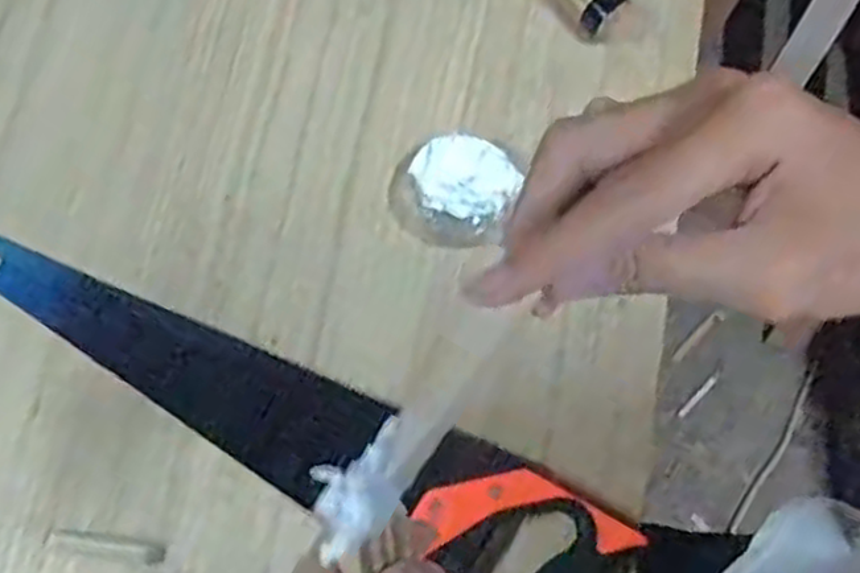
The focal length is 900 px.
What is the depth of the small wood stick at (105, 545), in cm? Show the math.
Edges: (46, 538), (166, 554)
Real size ≈ 8.4 cm
Size in the image = sqrt((166 - 46)^2 + (554 - 538)^2) = 121 px
Distance from the camera = focal length * real size / size in the image = 900 * 8.4 / 121 = 62.5 cm
